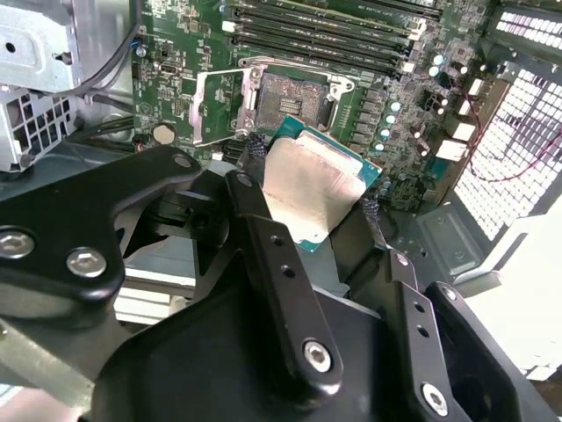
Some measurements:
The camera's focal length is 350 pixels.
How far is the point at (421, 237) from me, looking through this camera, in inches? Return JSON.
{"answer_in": 12.4}
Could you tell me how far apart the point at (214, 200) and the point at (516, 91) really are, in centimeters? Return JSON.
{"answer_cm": 26.7}
